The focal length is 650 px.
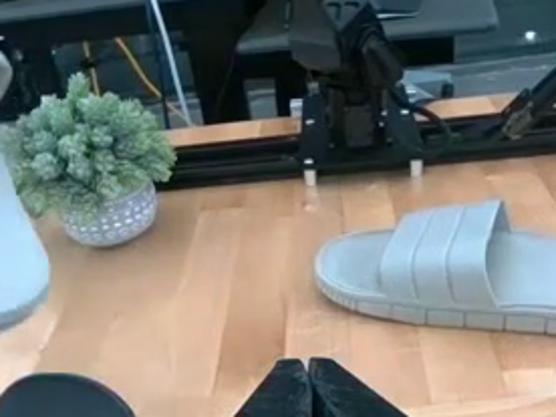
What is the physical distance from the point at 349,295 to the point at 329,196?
0.194m

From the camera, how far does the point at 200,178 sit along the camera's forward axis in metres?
0.713

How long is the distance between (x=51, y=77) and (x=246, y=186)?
1.731 ft

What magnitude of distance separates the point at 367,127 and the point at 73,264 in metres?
0.321

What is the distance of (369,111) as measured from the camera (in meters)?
0.670

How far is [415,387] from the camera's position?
0.415 meters

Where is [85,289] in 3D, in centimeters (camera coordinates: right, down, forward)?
(-16.9, 7.1, 56.2)

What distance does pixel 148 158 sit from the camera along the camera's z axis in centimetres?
58.9

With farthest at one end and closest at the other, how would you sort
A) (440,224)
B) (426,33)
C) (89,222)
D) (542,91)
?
(426,33) → (542,91) → (89,222) → (440,224)

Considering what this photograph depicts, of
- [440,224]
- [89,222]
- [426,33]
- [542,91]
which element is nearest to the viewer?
[440,224]

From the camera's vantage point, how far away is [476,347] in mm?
442

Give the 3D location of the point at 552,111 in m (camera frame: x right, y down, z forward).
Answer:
(0.290, -0.101, 0.715)

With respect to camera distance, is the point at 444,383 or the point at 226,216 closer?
the point at 444,383

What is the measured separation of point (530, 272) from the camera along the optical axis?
1.569 ft

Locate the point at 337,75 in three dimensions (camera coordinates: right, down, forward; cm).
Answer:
(5.6, -12.7, 65.0)

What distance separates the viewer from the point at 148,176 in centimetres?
58.9

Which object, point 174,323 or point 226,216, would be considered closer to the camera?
point 174,323

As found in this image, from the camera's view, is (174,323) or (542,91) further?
(542,91)

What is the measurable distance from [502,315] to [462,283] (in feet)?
0.123

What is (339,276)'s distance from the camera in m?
0.499

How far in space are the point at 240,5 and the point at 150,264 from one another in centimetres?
48.9

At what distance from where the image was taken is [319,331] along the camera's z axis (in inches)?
18.76

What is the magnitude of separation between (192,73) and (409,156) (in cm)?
44.0
